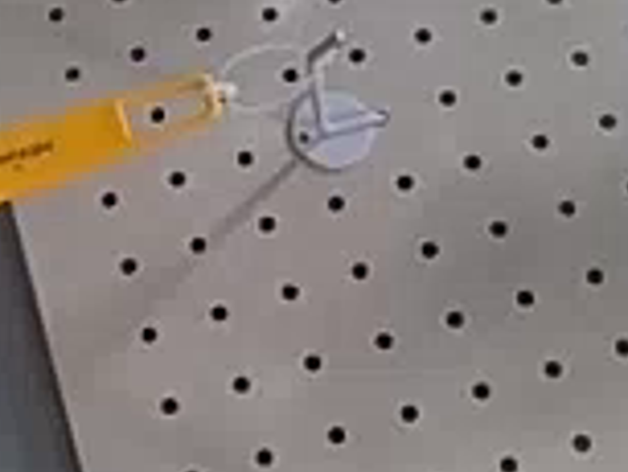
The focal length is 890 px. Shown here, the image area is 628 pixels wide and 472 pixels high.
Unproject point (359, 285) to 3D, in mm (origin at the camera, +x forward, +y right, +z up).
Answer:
(360, 16, -20)

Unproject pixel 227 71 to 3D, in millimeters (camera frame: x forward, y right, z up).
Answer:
(376, -38, 69)

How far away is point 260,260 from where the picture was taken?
35.8cm

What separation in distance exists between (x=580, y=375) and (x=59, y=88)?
0.784 ft

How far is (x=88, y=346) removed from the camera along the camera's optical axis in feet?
1.123

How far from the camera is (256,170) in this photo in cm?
36.7

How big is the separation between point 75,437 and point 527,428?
0.172m

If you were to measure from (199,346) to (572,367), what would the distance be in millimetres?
143

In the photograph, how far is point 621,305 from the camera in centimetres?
36.9

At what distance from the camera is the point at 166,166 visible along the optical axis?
36.3 cm

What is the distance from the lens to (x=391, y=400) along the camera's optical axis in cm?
35.0

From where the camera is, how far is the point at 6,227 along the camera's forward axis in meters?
0.382

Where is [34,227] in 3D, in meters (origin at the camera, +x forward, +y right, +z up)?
(0.351, -0.115, 0.003)

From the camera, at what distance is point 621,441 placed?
356 mm

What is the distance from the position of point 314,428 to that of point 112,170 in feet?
0.432

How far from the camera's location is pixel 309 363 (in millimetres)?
354

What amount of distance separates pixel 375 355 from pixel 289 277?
45 millimetres

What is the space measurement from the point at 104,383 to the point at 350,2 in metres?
0.192

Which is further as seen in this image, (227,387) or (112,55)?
(112,55)
